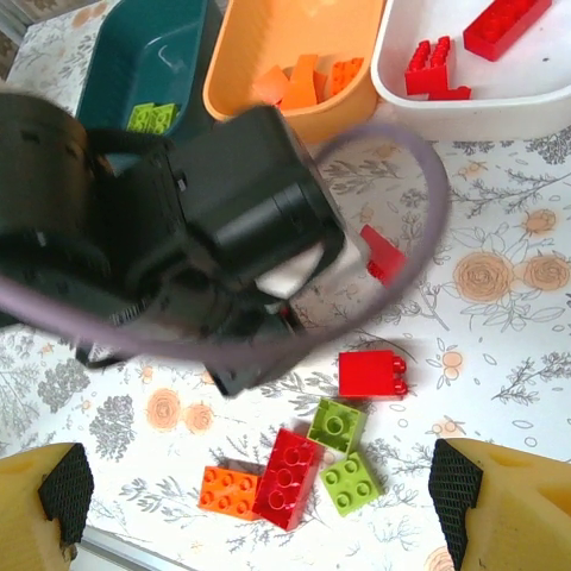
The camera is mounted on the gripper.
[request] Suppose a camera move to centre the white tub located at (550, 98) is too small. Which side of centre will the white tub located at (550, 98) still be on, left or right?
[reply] Right
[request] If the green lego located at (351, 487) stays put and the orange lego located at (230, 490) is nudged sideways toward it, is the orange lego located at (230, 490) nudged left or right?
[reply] Right
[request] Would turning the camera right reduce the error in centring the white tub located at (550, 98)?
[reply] Yes
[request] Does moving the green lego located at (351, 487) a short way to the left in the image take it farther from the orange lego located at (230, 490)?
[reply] No
